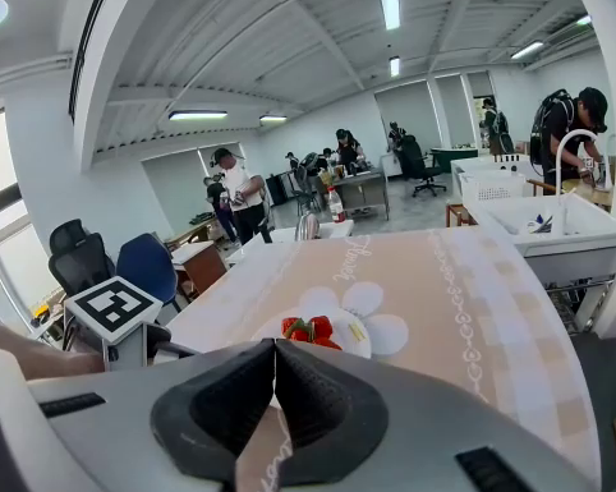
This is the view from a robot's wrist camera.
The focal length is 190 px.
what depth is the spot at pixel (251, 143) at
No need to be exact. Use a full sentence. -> Seen from the camera, the spot at pixel (251, 143) lies at a depth of 4727 millimetres.
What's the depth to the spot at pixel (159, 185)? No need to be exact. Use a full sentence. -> The distance from the camera to the spot at pixel (159, 185) is 3231 millimetres.
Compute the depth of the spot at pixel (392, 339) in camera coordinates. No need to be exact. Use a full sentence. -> From the viewpoint of this photo, the spot at pixel (392, 339) is 213 millimetres away.
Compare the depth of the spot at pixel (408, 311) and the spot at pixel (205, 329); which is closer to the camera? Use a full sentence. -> Between the spot at pixel (408, 311) and the spot at pixel (205, 329), the one closer to the camera is the spot at pixel (408, 311).
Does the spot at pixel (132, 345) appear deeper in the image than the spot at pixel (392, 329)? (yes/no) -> No
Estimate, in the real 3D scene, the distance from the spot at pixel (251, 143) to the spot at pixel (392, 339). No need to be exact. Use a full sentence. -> The spot at pixel (251, 143) and the spot at pixel (392, 339) are 5610 millimetres apart.
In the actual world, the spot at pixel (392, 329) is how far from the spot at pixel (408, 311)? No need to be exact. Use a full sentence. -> The spot at pixel (392, 329) and the spot at pixel (408, 311) sit about 36 millimetres from each other.
